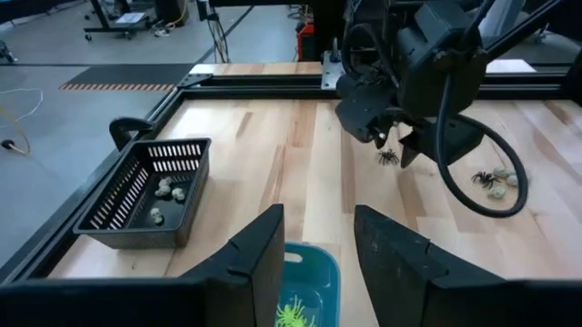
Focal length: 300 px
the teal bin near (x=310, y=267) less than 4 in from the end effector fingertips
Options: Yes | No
No
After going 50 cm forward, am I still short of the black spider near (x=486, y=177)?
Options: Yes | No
No
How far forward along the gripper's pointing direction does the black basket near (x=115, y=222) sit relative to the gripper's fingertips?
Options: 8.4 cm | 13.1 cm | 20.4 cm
20.4 cm
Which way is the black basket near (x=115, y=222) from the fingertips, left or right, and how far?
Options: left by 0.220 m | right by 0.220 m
left by 0.220 m
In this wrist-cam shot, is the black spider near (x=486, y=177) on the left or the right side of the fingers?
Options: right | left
right
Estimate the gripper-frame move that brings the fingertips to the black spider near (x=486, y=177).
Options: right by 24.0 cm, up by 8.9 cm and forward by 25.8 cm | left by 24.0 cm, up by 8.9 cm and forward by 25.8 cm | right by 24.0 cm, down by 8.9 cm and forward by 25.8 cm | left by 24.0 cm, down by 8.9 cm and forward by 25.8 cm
right by 24.0 cm, down by 8.9 cm and forward by 25.8 cm
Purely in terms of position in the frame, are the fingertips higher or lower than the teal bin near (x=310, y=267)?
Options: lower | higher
higher
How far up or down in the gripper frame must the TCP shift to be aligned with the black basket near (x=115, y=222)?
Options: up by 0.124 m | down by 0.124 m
down by 0.124 m
